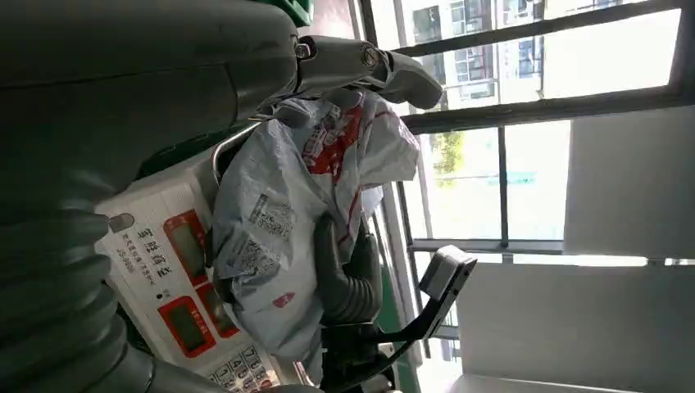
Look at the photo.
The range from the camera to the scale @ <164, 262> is 34.5 centimetres.
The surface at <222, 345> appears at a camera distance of 40.0 centimetres.
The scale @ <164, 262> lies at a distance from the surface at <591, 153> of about 208.9 centimetres.
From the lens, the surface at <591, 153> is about 184.0 centimetres away.
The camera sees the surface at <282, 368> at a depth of 46.8 centimetres.
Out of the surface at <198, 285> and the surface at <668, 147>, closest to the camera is the surface at <198, 285>.
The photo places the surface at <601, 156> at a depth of 183.0 centimetres.
